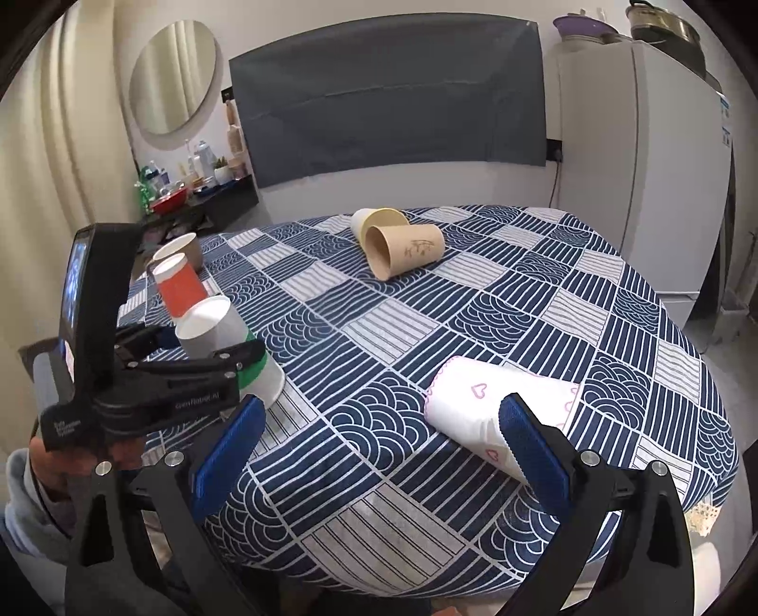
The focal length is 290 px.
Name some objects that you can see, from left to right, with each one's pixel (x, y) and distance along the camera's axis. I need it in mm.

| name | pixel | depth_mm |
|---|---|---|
| red paper cup | [180, 288] | 318 |
| beige paper cup | [188, 244] | 438 |
| beige paper cup | [363, 219] | 393 |
| brown paper cup | [391, 251] | 326 |

